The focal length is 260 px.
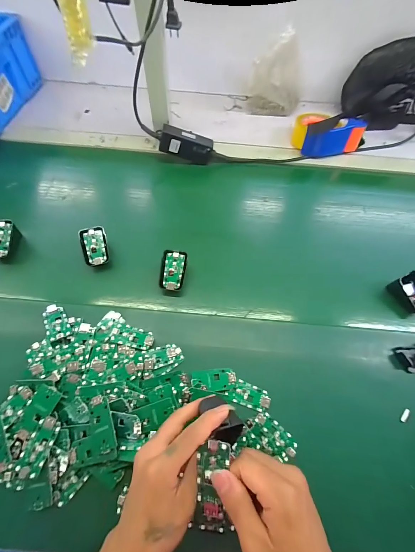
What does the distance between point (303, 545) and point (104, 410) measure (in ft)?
0.795

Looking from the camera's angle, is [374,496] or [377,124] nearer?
[374,496]

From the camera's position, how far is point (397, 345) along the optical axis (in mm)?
408

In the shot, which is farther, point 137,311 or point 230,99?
point 230,99

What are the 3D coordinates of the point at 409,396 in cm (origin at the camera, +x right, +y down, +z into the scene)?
(30.1, 18.0, 38.0)

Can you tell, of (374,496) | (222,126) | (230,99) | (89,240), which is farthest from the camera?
(230,99)

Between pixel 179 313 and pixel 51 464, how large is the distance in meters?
0.250

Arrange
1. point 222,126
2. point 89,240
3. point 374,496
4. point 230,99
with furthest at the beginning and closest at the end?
1. point 230,99
2. point 222,126
3. point 89,240
4. point 374,496

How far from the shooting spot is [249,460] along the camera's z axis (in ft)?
0.757

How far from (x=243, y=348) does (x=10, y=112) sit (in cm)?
81.9

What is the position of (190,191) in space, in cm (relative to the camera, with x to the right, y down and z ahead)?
(-4.6, -23.5, 71.1)

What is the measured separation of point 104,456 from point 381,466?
36.4 centimetres

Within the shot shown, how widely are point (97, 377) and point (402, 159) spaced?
2.768ft

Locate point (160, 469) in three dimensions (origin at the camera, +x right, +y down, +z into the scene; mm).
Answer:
(-41, 168, 223)

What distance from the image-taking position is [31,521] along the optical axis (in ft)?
1.077

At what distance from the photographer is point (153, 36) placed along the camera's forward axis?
44.6 centimetres

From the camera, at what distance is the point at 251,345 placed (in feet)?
1.303

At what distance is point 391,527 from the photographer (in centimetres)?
31.5

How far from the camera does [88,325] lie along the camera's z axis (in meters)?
0.395

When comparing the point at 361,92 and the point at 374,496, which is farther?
the point at 361,92

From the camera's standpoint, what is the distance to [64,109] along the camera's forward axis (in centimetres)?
68.8

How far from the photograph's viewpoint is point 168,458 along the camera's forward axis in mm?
226

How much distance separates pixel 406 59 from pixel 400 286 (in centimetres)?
56.5
